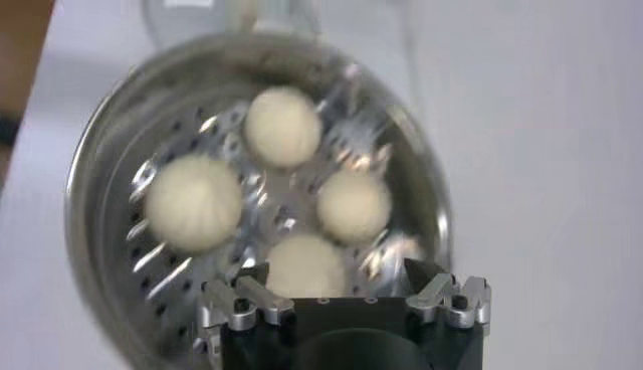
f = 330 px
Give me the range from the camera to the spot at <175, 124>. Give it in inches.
around 11.7 inches
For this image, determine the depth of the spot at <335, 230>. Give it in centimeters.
around 31.6 centimeters
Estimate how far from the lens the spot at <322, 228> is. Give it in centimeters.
around 32.4 centimeters
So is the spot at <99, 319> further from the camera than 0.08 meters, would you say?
yes
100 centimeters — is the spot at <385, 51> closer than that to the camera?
yes
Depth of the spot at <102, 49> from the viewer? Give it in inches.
around 17.7 inches
